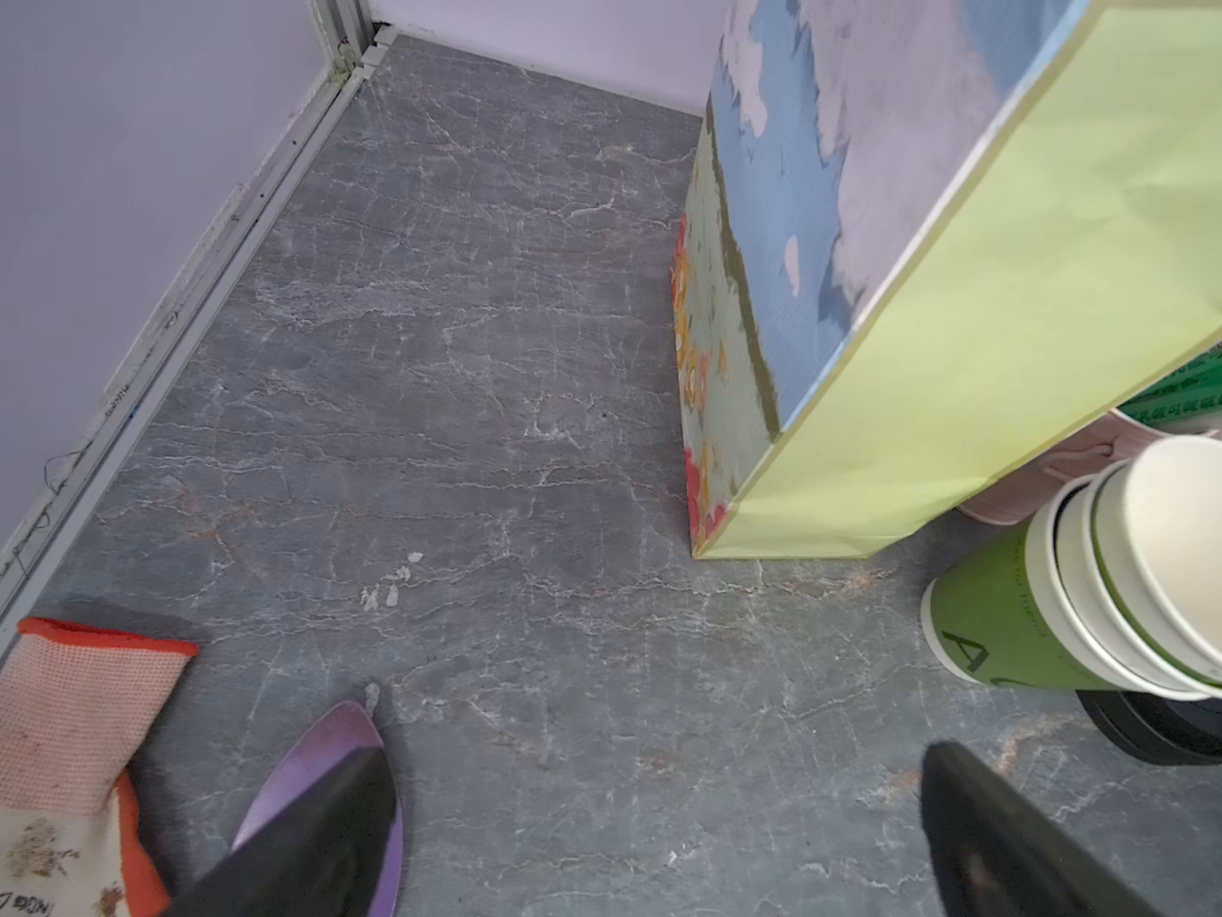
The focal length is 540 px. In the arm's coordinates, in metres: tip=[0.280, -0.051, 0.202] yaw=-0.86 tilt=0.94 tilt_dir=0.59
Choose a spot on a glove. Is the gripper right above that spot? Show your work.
Glove: at (34, 749)
Where the gripper would land: (577, 772)
Offset right in the image ≈ -0.227 m
Offset up in the image ≈ 0.011 m
Image right, in the arm's axes = (cos(yaw), sin(yaw)) = (cos(-0.86), sin(-0.86)) = (0.652, -0.758)
Image up, in the arm's axes = (-sin(yaw), cos(yaw)) = (0.758, 0.652)
Move = offset right × image right + offset up × image up = -0.227 × (0.652, -0.758) + 0.011 × (0.758, 0.652) = (-0.140, 0.179) m
Target = tip + move = (0.280, -0.051) + (-0.140, 0.179) = (0.140, 0.128) m
Length of the move = √((-0.140)² + 0.179²) = 0.227 m
Lined up (within 0.02 m)? 0.227 ≥ 0.02, so no
